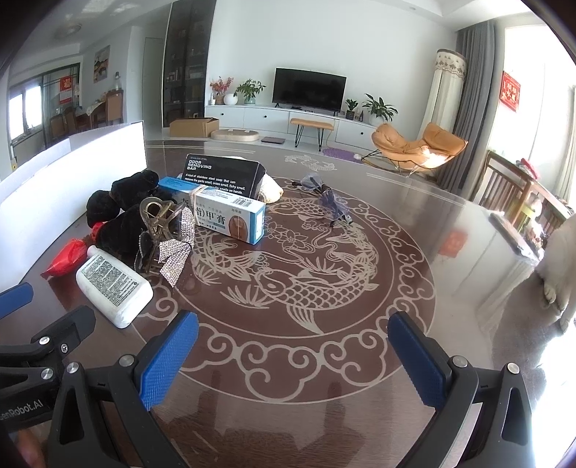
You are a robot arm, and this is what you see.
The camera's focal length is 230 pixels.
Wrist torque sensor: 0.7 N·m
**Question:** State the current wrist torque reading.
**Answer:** 0.7 N·m

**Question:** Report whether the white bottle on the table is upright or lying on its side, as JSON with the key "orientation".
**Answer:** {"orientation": "lying on its side"}

**Question:** Does the camera see the black box near (222, 175) from a shorter distance than the spot at pixel (307, 337)?
**Answer:** No.

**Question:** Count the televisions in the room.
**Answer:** There is one television.

**Question:** From the viewpoint of this shot, is the spot at pixel (312, 60) under 400 centimeters away?
**Answer:** Yes.

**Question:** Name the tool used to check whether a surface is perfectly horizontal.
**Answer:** A spirit level is used to check whether a surface is horizontal.

**Question:** Estimate the camera's range to the spot at pixel (151, 260). Measure in centimeters.
**Answer:** 18.0 centimeters.

**Question:** Length of the straight line joining the spot at pixel (312, 60) and the spot at pixel (315, 364) in centimeters?
**Answer:** 309.3 centimeters.

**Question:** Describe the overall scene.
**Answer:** A shiny brown table with an ornate fish design fills the foreground, with a cluster of boxes, a bottle and dark fabric items on its left side. Behind it is a bright living area with a television on a white cabinet, potted plants, a tan lounge chair and grey curtains. Black gripper fingers with blue pads reach in from the bottom of the view.

